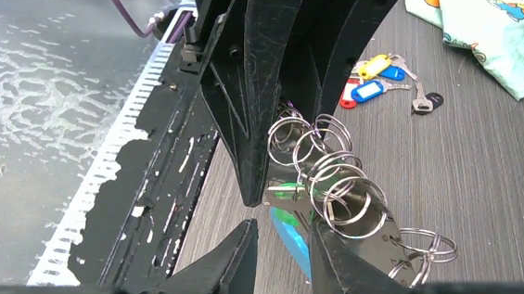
Please say distance from gripper finger tip until the blue key tag @ (370, 90). In centimeters, please. Round it.

36 centimetres

Along the gripper's pointing direction, how far is the fingertip plane from the silver key @ (421, 104)? In centimeters, please. Round it.

29 centimetres

Side of the silver key @ (421, 104) with respect to the end effector: left or right?

right

